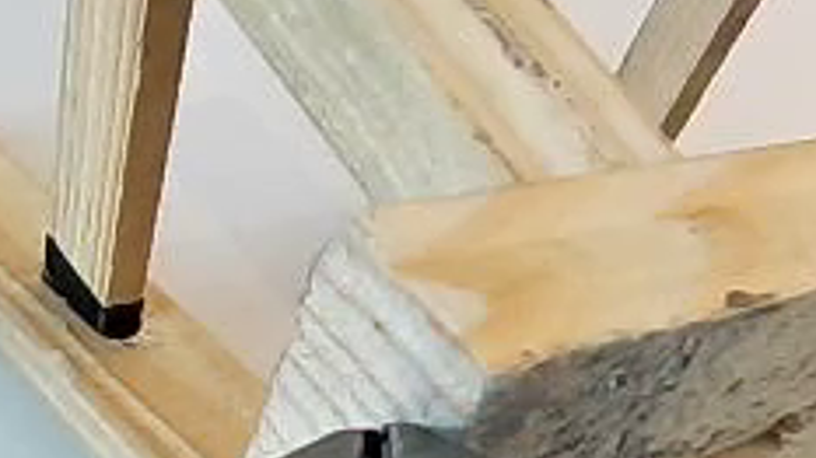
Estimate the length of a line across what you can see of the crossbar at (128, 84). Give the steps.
Physical size ≈ 2.2 cm
Edge pixels: (59, 78), (178, 89)
Size in the image = √((178 - 59)² + (89 - 78)²) = 120 px
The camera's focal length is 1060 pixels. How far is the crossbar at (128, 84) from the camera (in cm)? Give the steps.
Depth = focal length · physical size / size in the image = 1060 · 2.2 / 120 = 19.4 cm
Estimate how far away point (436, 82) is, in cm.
11.7
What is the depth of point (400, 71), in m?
0.120
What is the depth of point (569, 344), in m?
0.094
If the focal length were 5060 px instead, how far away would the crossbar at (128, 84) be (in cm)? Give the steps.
Depth = focal length · physical size / size in the image = 5060 · 2.2 / 120 = 92.8 cm
